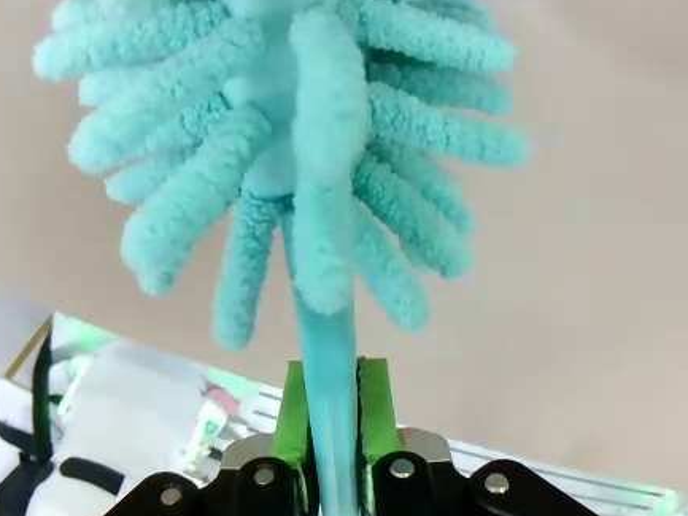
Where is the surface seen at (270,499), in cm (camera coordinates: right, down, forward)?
(-1.3, 4.3, 9.7)

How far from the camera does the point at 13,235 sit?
1.265 feet

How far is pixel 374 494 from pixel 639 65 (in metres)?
0.318

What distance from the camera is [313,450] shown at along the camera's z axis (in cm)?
12.2

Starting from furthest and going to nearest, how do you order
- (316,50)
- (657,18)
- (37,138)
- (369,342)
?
1. (369,342)
2. (37,138)
3. (657,18)
4. (316,50)

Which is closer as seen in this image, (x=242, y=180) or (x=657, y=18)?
(x=242, y=180)

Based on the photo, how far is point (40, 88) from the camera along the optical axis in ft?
1.092

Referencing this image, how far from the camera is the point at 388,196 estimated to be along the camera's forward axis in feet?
0.330

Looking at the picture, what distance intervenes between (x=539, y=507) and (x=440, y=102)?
7.6 cm

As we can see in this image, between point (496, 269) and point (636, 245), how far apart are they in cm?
10.3

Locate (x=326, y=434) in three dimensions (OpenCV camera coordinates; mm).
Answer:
(-4, 37, 118)

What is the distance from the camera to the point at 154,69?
3.26 inches

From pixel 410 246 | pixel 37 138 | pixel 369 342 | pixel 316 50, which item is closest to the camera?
pixel 316 50

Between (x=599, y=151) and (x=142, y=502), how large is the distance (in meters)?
0.334

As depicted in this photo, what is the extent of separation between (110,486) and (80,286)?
17.6 cm

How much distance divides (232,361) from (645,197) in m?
0.320

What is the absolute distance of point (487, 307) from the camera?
1.296 feet

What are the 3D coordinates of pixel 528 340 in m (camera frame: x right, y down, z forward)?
(0.136, 0.061, 0.407)

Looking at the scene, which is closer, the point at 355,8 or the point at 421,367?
the point at 355,8

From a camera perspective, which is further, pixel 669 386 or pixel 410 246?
pixel 669 386

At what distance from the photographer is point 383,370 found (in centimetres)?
13.7

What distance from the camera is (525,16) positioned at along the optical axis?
30.4 centimetres

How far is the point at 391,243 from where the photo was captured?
0.105 meters
